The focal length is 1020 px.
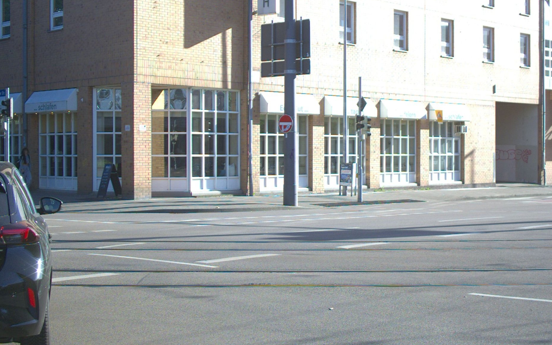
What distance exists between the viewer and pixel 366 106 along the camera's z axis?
42.1 meters

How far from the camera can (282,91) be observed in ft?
127

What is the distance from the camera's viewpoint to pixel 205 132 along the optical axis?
146 feet

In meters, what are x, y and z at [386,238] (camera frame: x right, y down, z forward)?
(1.97, 1.17, 18.22)

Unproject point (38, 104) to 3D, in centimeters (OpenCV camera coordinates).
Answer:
(-892, -253, 3833)

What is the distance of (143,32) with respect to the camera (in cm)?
3365

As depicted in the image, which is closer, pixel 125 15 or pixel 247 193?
pixel 125 15

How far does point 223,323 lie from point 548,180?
4843 centimetres

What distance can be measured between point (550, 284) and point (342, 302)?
9.52 feet

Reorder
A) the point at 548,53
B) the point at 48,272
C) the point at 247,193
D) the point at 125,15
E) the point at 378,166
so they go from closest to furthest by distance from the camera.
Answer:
the point at 48,272 < the point at 125,15 < the point at 247,193 < the point at 378,166 < the point at 548,53

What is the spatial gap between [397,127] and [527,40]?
10.5 m

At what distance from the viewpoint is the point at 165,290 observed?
11369mm

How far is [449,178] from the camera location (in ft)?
157

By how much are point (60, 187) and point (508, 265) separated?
2723 cm

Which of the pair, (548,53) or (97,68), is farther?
(548,53)

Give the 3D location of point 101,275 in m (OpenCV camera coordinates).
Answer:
(-2.21, 1.29, 12.94)

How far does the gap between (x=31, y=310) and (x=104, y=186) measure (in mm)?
30074

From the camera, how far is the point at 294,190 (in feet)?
129

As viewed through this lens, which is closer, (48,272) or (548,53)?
(48,272)

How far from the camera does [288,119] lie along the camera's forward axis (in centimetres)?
3943

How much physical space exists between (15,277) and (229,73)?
30442 millimetres

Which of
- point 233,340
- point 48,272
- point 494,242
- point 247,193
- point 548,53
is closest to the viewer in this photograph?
point 48,272

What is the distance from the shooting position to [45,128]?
127ft
